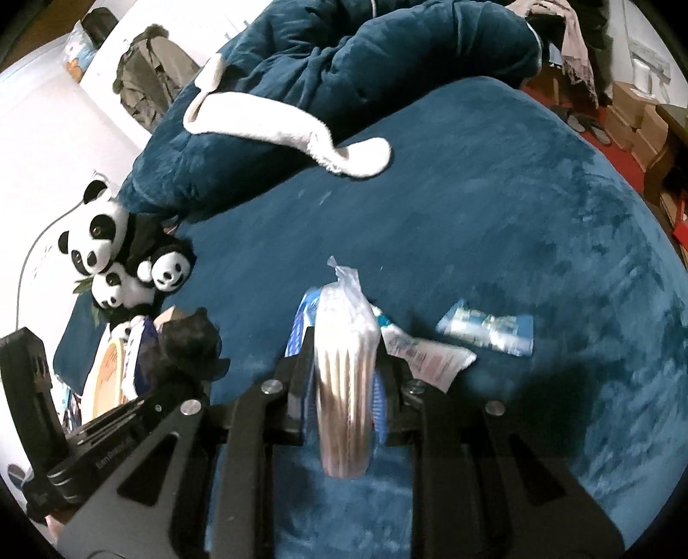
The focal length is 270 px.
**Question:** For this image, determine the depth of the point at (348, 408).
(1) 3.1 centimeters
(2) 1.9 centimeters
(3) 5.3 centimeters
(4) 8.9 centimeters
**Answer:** (4)

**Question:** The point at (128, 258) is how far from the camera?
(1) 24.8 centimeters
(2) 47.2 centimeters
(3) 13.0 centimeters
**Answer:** (2)

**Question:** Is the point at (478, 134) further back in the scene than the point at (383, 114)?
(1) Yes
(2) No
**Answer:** (2)

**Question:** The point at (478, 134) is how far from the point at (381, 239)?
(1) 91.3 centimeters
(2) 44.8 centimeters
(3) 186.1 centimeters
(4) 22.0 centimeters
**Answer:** (4)

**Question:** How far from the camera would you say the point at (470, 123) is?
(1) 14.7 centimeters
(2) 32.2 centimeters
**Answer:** (2)

